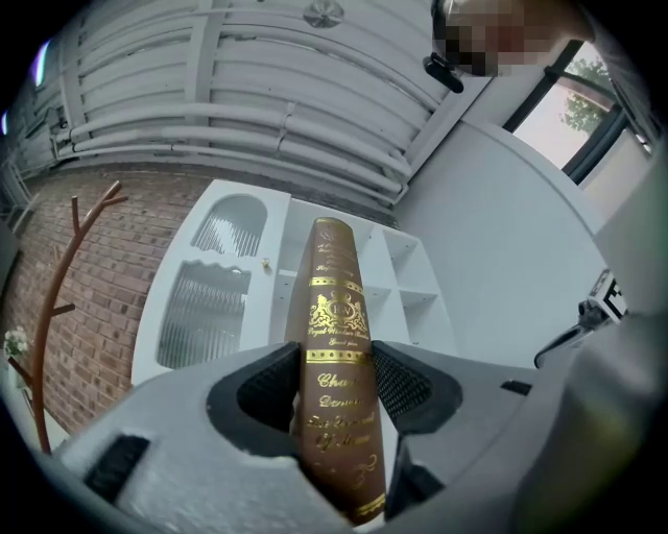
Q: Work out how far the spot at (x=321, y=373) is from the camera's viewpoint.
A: about 74mm
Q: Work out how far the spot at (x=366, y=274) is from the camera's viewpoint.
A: about 698mm
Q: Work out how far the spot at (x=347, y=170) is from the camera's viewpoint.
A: about 1027mm
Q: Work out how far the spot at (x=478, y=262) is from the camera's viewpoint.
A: about 726mm
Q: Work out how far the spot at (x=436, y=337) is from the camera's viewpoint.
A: about 583mm
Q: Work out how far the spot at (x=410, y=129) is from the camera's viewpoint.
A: about 1075mm
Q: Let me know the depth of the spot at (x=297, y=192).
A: about 1102mm
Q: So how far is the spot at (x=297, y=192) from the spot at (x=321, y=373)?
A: about 1227mm
